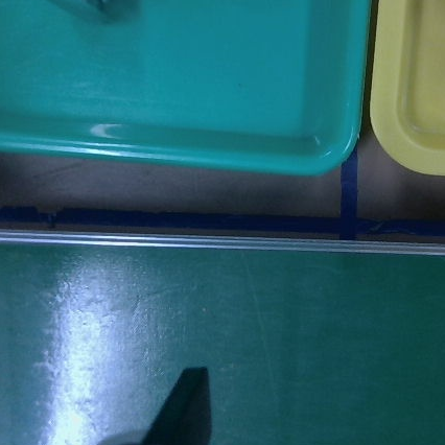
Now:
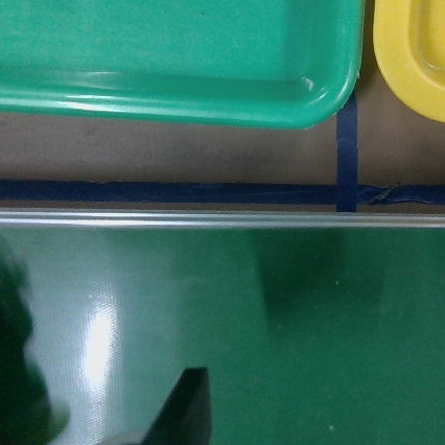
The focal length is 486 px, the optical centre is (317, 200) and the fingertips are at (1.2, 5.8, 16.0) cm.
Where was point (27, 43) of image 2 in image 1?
[103, 105]
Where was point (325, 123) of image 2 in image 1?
[332, 171]
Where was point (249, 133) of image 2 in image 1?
[272, 177]
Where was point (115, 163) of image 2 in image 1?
[166, 198]
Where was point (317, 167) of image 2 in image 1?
[324, 204]
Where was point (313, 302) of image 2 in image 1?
[316, 312]
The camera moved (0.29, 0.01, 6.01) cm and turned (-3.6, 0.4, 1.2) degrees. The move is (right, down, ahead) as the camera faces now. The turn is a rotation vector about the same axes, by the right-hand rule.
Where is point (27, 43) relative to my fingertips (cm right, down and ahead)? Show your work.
In image 1: (103, 105)
Lens distortion: small
Corrected for the turn = (103, 105) rotated by (3.6, -0.4, -1.2) degrees = (94, 77)
Disparity in x = 94 − 27 = 67 px
Pixels from centre = 94 − 317 = -223 px
Depth = (focal length × move right − pixels from centre × move ahead) / disparity = (486 × 0.29 − (-223) × 6.01) / 67 = (140.94 − (-1340.23)) / 67 = 1481.17 / 67 = 22.1 cm
Right of the camera = (x − centre x) × depth / focal length = (27 − 317) × 22.1 / 486 = -13.2 cm
Down from the camera = (y − centre y) × depth / focal length = (43 − 200) × 22.1 / 486 = -7.1 cm
Offset = (right, down, depth) − fingertips = (-13.2, -7.1, 22.1) − (1.2, 5.8, 16.0) = (-14.4, -12.9, 6.1) cm
Between the fingers? no
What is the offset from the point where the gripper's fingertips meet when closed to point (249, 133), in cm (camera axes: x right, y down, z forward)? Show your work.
In image 1: (272, 177)
Lens distortion: small
Corrected for the turn = (272, 177) rotated by (3.6, -0.4, -1.2) degrees = (268, 147)
Disparity in x = 268 − 249 = 19 px
Pixels from centre = 268 − 317 = -49 px
Depth = (focal length × move right − pixels from centre × move ahead) / disparity = (486 × 0.29 − (-49) × 6.01) / 19 = (140.94 − (-294.49)) / 19 = 435.43 / 19 = 22.9 cm
Right of the camera = (x − centre x) × depth / focal length = (249 − 317) × 22.9 / 486 = -3.2 cm
Down from the camera = (y − centre y) × depth / focal length = (133 − 200) × 22.9 / 486 = -3.2 cm
Offset = (right, down, depth) − fingertips = (-3.2, -3.2, 22.9) − (1.2, 5.8, 16.0) = (-4.4, -9.0, 6.9) cm
Between the fingers? no
